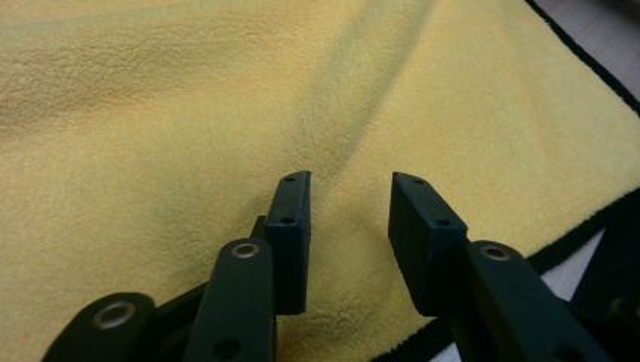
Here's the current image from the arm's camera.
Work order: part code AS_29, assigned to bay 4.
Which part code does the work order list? The work order lists part code AS_29.
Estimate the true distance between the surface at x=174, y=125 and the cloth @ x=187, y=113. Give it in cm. 0.8
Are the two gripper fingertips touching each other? No, they are apart.
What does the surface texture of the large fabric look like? It looks soft and fuzzy, like fleece, with a slightly pebbled nap.
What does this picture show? A black two-fingered gripper is held open above a fuzzy yellow cloth with dark edging, which is spread over a pale surface.
